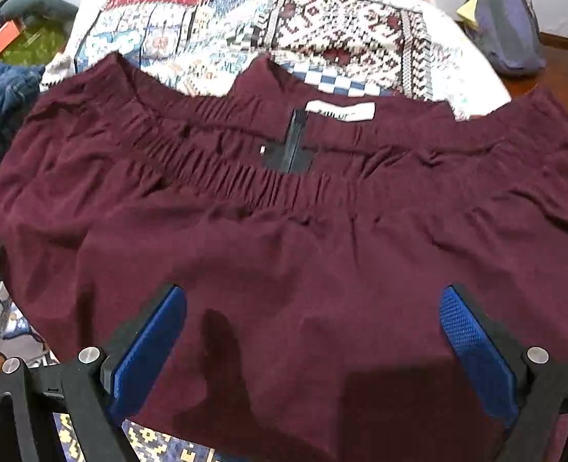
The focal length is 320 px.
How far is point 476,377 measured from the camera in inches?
2.88

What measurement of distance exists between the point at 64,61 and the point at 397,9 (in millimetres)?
627

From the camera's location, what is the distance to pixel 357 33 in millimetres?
379

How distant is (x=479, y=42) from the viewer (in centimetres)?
95.4

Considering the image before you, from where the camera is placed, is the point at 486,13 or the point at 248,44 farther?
the point at 486,13

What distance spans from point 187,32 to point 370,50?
340 millimetres

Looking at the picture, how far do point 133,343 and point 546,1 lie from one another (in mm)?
1842

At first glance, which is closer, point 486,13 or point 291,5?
point 291,5

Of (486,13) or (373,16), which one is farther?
(486,13)

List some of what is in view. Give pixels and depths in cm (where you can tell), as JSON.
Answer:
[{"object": "maroon garment", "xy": [320, 232]}, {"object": "patterned bedspread", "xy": [269, 0], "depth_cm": 41.7}]

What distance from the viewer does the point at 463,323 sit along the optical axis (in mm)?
87

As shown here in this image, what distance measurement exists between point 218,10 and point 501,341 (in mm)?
632

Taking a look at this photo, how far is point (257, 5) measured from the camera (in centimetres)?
42.1

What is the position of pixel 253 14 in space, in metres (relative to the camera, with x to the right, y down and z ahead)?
(-0.056, -0.338, 0.416)

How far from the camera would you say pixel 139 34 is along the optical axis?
1.540 feet

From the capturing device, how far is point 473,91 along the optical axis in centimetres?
35.4

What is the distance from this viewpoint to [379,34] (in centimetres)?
37.6

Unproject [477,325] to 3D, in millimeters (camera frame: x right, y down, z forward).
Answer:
(55, 29, 78)
